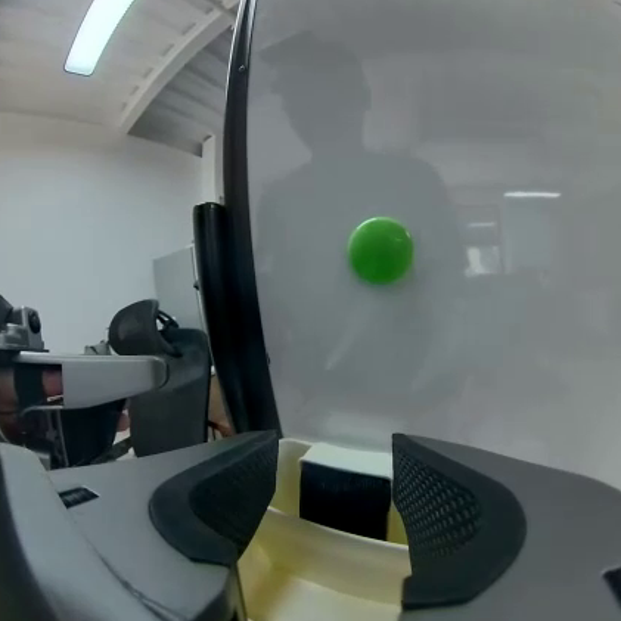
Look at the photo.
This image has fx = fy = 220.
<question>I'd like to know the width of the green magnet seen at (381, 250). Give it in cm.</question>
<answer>Roughly 3.3 cm.</answer>
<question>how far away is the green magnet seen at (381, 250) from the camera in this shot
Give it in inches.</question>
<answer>About 4.1 in.</answer>
